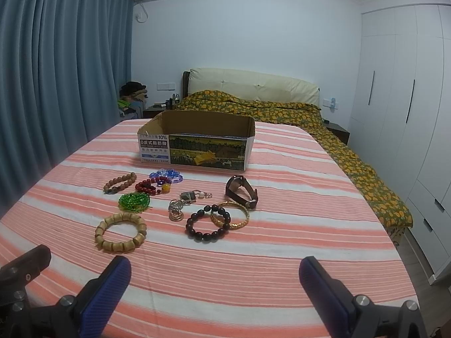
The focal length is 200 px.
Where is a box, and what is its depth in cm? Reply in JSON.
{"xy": [198, 138], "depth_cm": 45.4}
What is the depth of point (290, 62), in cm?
203.8
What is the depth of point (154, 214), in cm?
35.0
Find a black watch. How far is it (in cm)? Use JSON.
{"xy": [235, 181], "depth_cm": 39.9}
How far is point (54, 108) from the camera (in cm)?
111.9
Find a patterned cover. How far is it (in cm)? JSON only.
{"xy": [388, 207], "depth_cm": 84.4}
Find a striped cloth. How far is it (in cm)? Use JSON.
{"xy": [228, 304], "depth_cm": 22.0}
